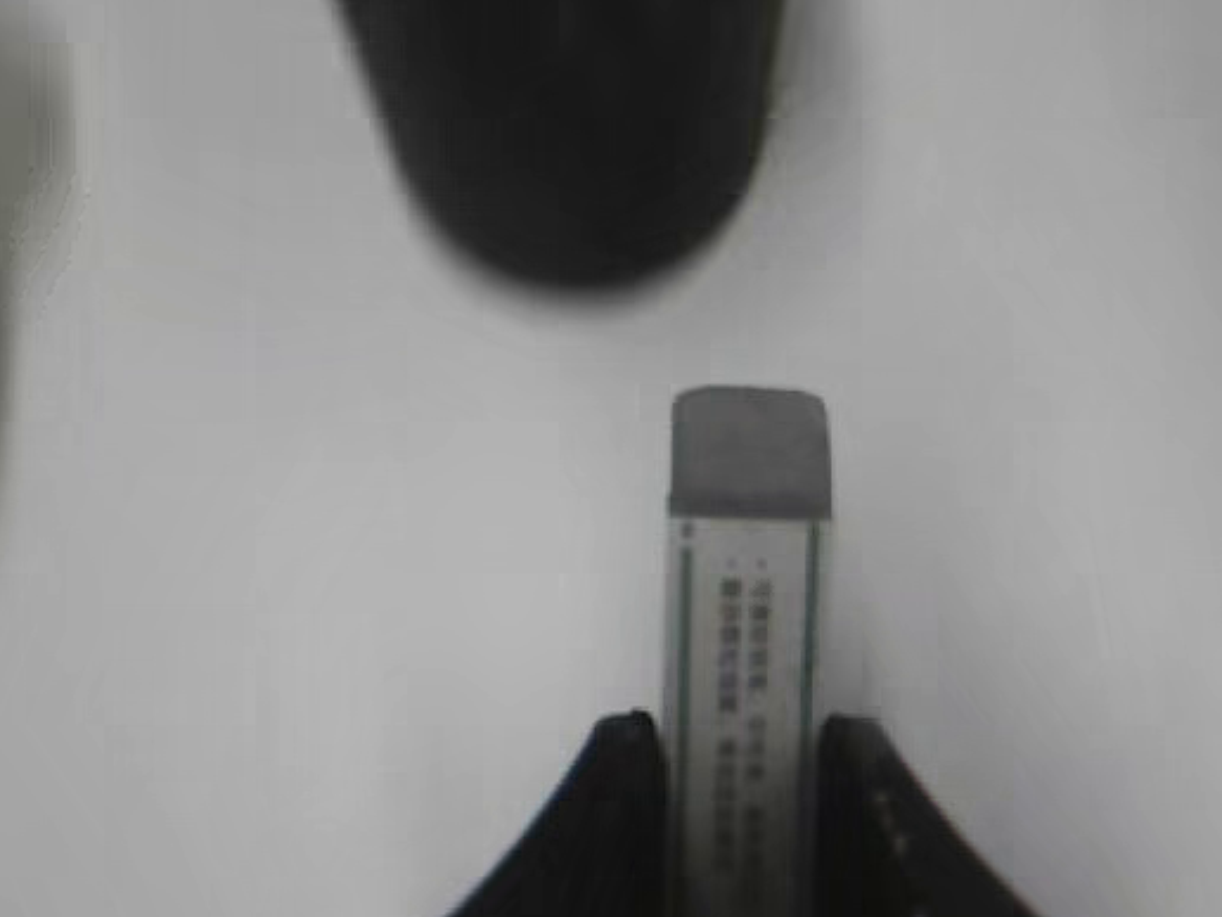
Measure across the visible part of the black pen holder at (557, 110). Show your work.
Actual size ≈ 6.7 cm
Edges: (384, 127), (763, 127)
Size in the image = 763 - 384 = 379 px
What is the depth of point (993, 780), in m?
0.209
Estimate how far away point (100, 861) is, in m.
0.199
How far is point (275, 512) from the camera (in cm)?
21.2
